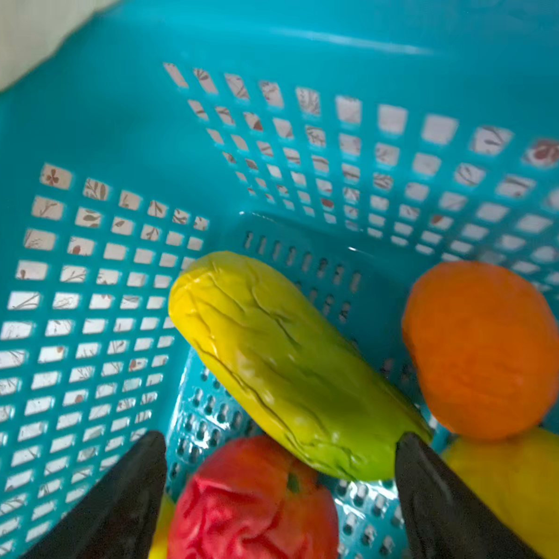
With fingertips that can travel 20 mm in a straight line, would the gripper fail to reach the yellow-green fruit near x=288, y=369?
yes
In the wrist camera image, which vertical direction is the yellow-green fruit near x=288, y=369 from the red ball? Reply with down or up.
up
